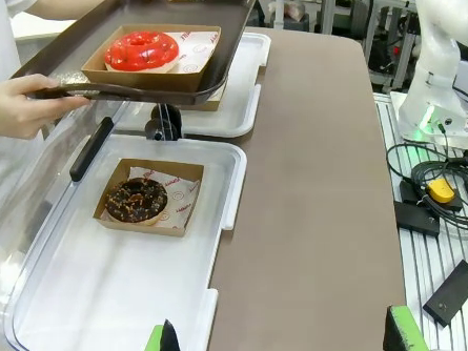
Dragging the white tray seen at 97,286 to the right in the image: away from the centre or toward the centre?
toward the centre
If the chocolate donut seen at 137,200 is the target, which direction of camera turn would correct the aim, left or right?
left
